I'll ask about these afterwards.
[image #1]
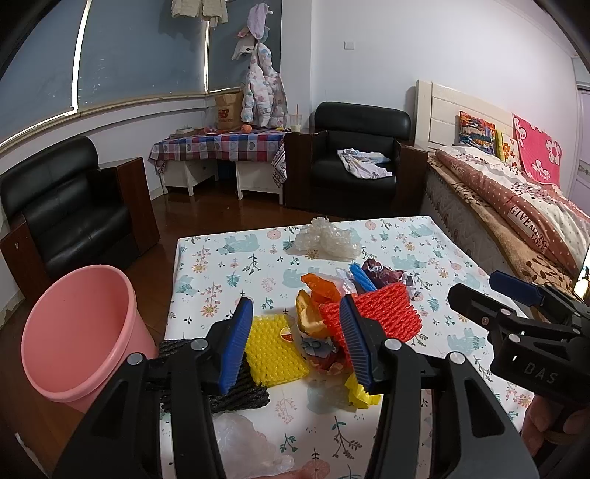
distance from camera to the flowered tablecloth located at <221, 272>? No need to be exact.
0.31m
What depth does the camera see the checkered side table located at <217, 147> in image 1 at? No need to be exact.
1.53m
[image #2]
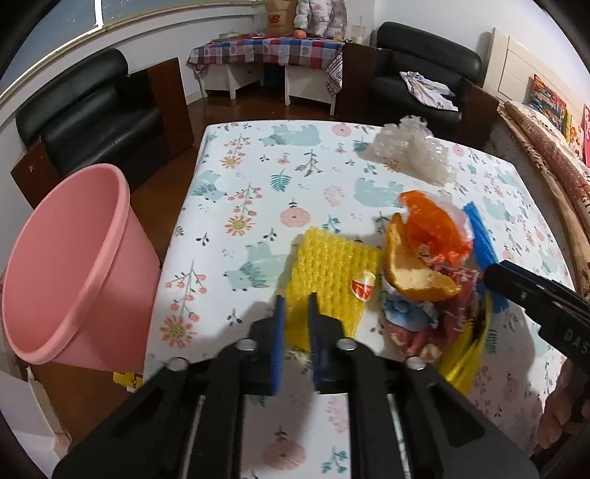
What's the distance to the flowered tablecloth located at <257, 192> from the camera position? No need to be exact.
0.20m
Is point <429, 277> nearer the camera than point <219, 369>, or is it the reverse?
point <219, 369>
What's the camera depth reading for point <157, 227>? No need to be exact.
0.79m
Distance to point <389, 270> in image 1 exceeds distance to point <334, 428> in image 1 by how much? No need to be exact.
0.11m
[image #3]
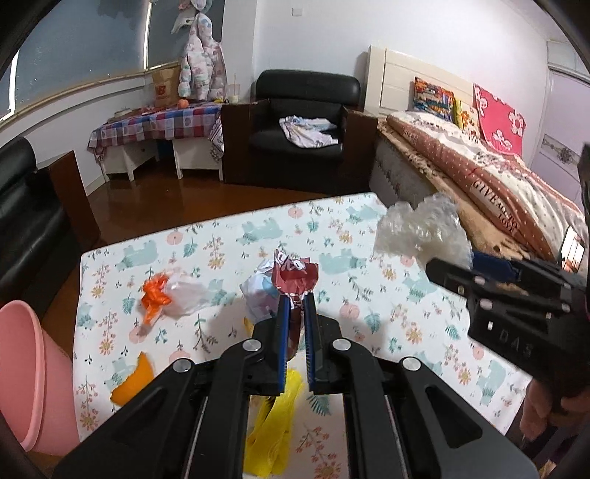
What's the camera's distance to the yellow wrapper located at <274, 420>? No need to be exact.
0.12m
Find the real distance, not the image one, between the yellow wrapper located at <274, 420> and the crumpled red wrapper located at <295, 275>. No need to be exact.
0.11m
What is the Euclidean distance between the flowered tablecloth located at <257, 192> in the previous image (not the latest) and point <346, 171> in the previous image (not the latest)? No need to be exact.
0.09m
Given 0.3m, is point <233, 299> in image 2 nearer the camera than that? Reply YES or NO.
YES
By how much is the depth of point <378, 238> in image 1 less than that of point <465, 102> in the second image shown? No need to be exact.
0.37m
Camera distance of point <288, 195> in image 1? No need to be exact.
1.56m
